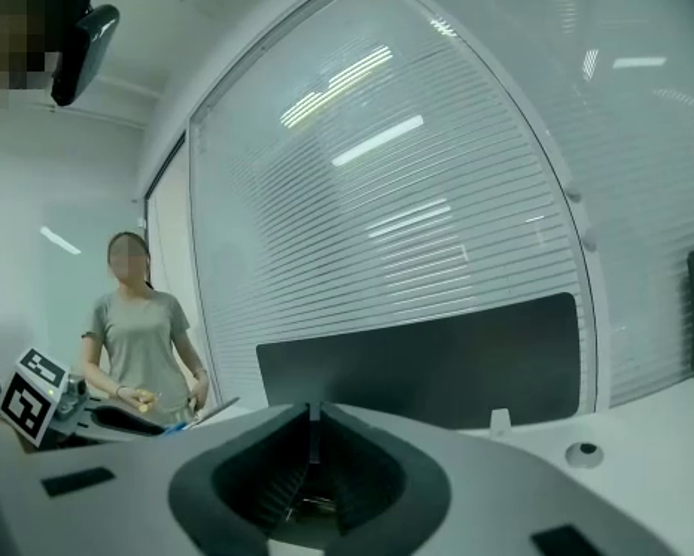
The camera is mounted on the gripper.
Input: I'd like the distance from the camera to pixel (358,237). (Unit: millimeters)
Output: 545 millimeters.
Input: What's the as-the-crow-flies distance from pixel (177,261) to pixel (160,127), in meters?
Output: 1.192 meters.
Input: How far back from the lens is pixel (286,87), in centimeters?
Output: 67.7 centimeters.
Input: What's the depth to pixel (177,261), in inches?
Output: 47.9 inches.
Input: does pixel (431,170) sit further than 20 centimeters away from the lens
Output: Yep.
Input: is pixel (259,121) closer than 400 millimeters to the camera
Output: Nope.
